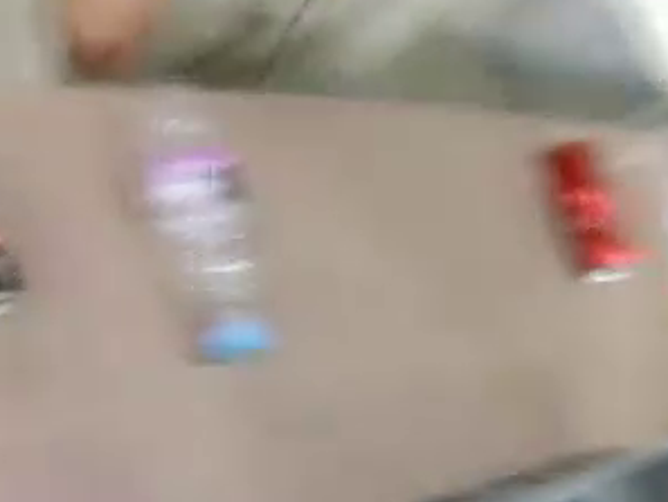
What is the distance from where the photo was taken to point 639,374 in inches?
27.70

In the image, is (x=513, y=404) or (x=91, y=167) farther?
(x=513, y=404)

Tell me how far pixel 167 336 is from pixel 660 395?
47.2 centimetres

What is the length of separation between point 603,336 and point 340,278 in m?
0.27

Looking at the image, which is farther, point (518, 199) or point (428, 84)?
point (428, 84)

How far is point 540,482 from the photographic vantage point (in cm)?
51.6

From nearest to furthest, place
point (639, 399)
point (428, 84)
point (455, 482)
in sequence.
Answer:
point (455, 482) < point (639, 399) < point (428, 84)

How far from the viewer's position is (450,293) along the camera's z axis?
0.61 meters

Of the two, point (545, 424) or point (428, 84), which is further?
point (428, 84)

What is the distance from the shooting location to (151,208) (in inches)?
19.89

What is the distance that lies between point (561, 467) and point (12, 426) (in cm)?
38.7

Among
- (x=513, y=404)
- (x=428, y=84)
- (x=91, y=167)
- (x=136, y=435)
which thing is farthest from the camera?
(x=428, y=84)

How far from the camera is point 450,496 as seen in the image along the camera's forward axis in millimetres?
541

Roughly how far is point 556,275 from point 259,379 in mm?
309

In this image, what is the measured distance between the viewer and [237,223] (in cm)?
48.4

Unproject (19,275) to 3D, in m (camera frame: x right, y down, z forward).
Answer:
(-0.179, 0.011, 0.443)

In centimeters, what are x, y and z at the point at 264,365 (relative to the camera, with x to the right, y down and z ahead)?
(-4.4, 7.1, 50.4)

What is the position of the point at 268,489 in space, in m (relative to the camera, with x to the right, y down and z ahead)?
(-0.039, 0.142, 0.473)

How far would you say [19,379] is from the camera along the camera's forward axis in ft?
1.38

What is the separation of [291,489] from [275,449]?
2.7cm

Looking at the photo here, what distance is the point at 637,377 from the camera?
2.295ft

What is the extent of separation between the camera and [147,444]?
446 millimetres

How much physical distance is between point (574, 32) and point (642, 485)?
2.05m
